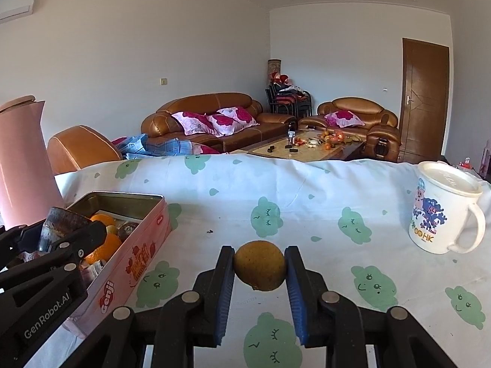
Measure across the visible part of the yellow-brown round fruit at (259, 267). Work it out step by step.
Real size ≈ 2.5 cm
Edges: (259, 240), (259, 290)
Size in the image = 290 - 240 = 50 px
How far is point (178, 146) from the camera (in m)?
1.521
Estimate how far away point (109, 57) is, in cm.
182.3
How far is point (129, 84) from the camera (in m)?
2.149
